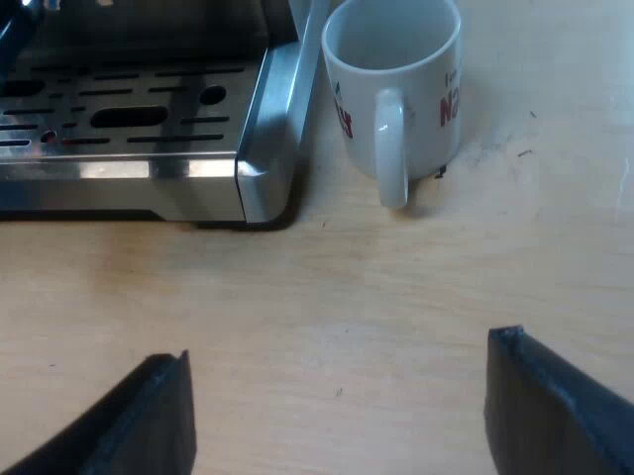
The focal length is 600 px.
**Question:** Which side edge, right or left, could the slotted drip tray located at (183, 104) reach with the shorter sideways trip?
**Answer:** Left

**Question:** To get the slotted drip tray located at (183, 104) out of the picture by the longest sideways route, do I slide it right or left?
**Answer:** Right

